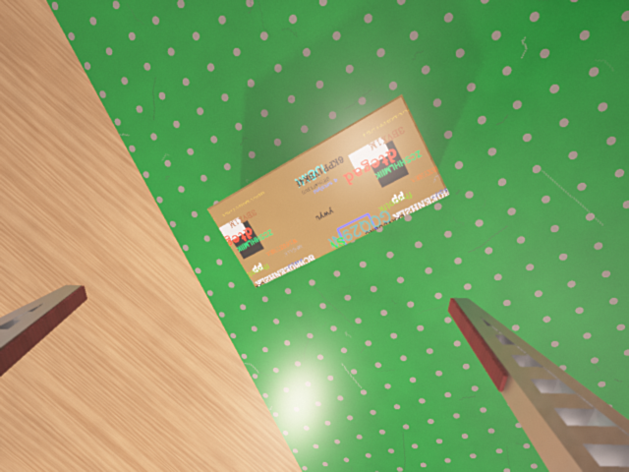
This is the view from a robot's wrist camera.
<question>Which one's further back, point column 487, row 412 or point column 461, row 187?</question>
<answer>Of point column 487, row 412 and point column 461, row 187, the one with the larger depth is point column 487, row 412.</answer>
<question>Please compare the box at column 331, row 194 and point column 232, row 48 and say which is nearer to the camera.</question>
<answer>Looking at the box at column 331, row 194 and point column 232, row 48, what sits nearer the lens is the box at column 331, row 194.</answer>
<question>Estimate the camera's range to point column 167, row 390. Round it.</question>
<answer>Relative to the camera, point column 167, row 390 sits at a depth of 26 cm.</answer>
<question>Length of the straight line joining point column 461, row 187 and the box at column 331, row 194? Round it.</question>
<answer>Going straight from point column 461, row 187 to the box at column 331, row 194 covers 8 cm.</answer>
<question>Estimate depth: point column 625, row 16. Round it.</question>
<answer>In camera coordinates, point column 625, row 16 has a depth of 15 cm.</answer>
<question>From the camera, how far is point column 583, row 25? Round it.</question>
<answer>From the lens, point column 583, row 25 is about 16 cm away.</answer>
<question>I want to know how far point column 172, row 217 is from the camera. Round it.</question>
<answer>Point column 172, row 217 lies at roughly 22 cm from the camera.</answer>
